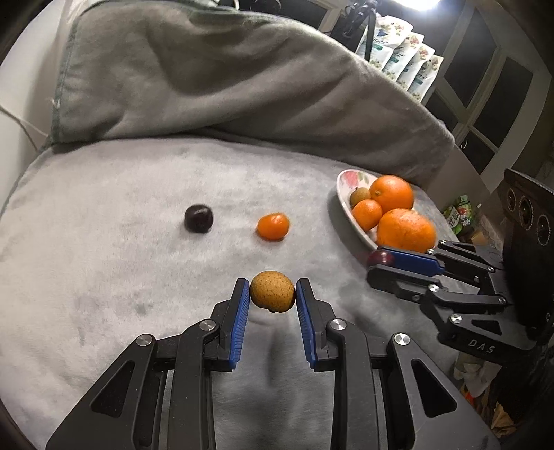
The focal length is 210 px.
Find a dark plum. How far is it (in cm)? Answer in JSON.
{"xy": [198, 217], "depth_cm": 16.4}
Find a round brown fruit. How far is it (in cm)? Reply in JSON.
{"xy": [272, 291], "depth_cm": 11.4}
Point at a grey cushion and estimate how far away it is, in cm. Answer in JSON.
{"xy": [215, 76], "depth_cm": 21.0}
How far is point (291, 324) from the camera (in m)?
0.144
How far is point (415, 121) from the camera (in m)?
0.327
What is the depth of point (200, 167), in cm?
22.3
